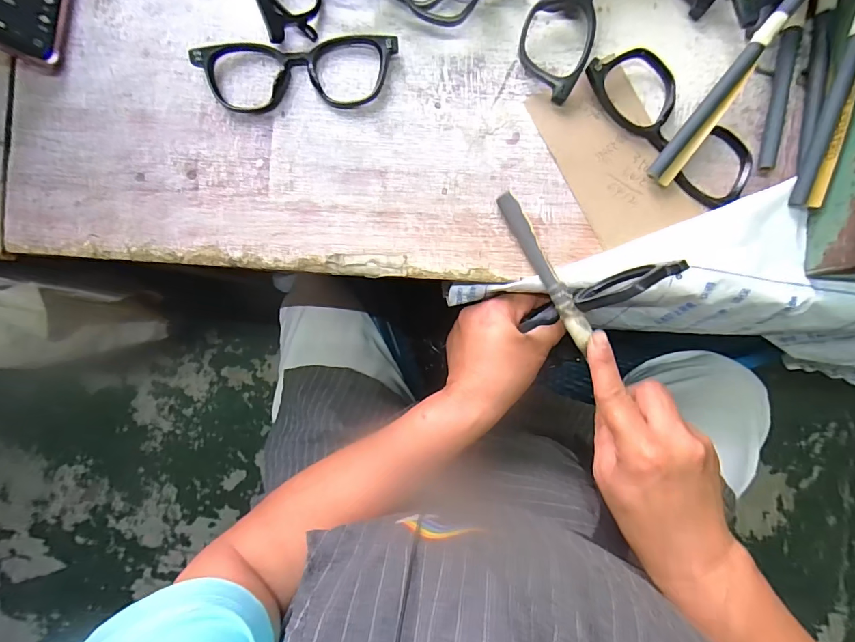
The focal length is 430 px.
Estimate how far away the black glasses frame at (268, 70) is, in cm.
29.8
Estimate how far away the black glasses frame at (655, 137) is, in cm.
28.8
